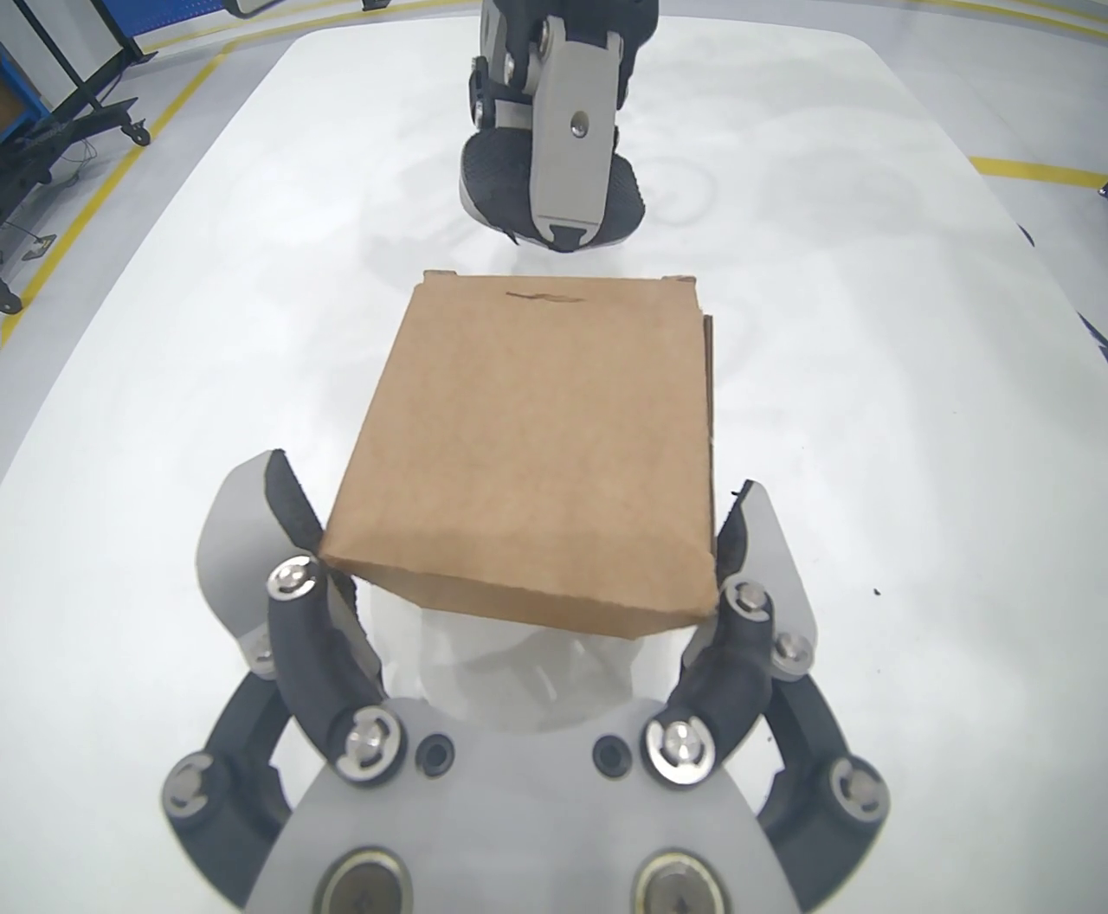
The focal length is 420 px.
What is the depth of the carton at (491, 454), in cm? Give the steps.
Real size ≈ 8.3 cm
Opposite edges: (353, 451), (711, 459)
Size in pixels = √((711 − 353)² + (459 − 451)²) = 358 px
Depth = focal length × real size / size in pixels = 420 × 8.3 / 358 = 9.7 cm
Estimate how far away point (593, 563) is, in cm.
8.2
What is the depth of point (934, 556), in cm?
15.4
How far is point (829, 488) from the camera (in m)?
0.169
